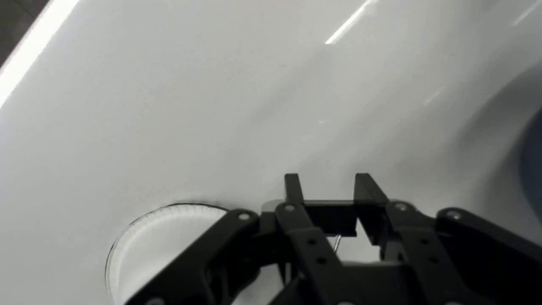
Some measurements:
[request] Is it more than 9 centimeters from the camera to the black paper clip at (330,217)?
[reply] yes
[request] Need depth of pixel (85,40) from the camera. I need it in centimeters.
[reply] ~20.7 centimeters
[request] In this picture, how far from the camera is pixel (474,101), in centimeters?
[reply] ~22.2 centimeters
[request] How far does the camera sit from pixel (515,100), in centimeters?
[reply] ~22.3 centimeters
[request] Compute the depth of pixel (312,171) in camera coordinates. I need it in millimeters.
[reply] ~236 millimeters
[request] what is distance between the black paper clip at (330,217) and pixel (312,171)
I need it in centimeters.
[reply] ~8.7 centimeters
